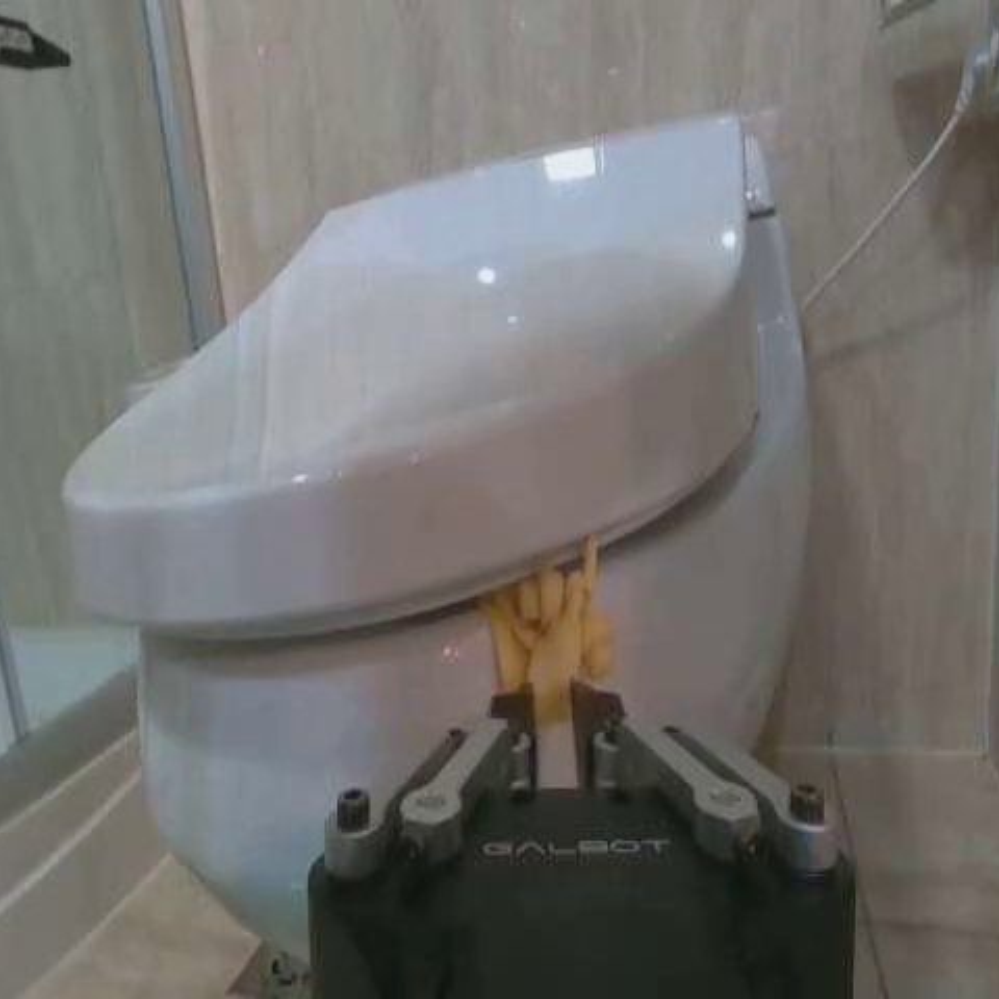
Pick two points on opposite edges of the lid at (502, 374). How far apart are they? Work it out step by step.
Actual span ≈ 30.7 cm
Edges: (65, 492), (749, 308)
Span in pixels = sqrt((749 - 65)^2 + (492 - 308)^2) = 708 px
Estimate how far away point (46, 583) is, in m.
0.81
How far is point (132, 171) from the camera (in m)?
0.91
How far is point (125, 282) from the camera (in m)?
0.90
